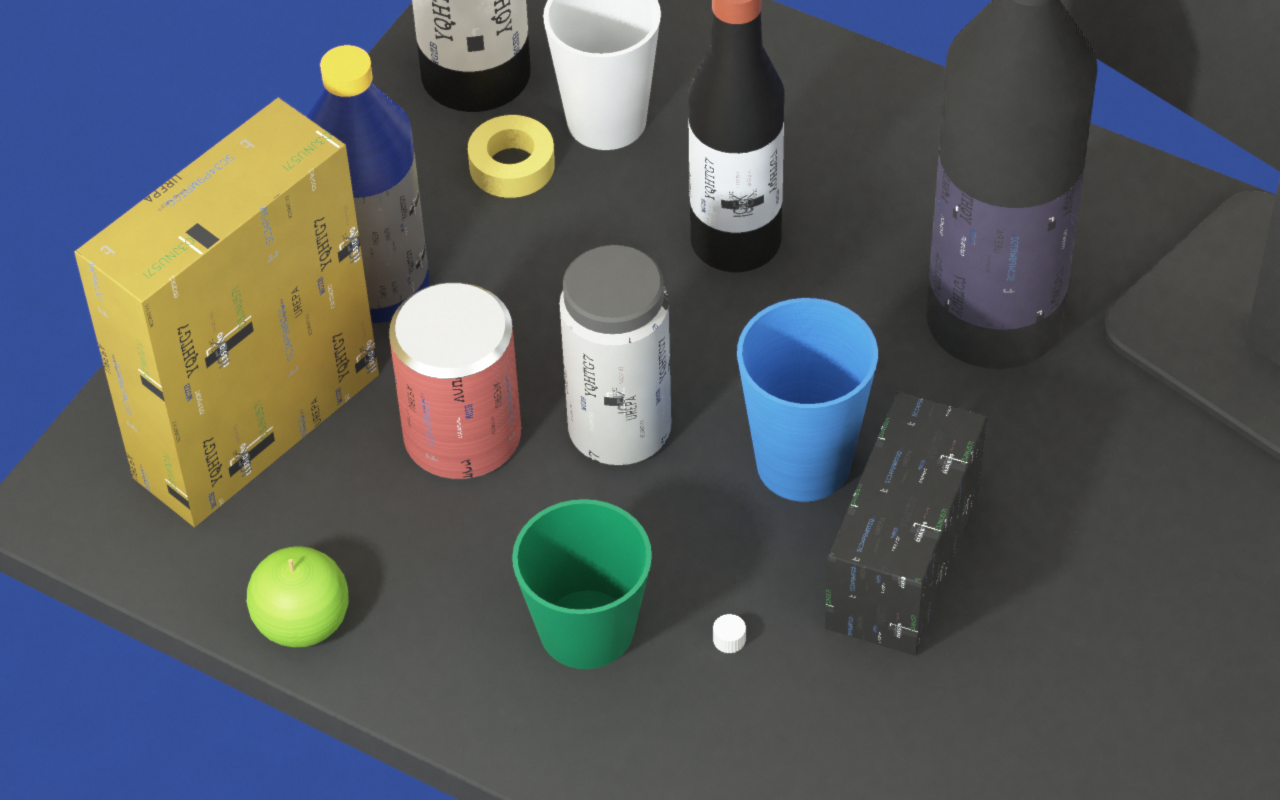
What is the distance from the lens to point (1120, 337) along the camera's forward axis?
1.96 m

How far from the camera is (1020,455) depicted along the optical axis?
1921 mm

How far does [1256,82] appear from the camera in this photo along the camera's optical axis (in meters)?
1.84

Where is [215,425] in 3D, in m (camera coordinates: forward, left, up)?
(1.856, 0.255, -0.015)

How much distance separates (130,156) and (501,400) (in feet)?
4.96

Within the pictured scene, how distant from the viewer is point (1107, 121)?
329.0cm

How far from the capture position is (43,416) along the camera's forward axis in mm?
3080

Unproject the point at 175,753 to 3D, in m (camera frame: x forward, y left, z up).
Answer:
(2.837, 0.427, -0.325)

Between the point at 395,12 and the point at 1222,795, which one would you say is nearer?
the point at 1222,795

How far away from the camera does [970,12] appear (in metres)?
3.39

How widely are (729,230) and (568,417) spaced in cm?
17.1

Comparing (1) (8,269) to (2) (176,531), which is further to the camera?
(1) (8,269)

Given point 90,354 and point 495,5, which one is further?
point 90,354

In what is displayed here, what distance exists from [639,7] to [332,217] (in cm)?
32.2

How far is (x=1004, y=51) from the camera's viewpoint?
1767mm

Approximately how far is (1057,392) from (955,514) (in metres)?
0.16

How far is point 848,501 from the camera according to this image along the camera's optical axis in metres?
1.90

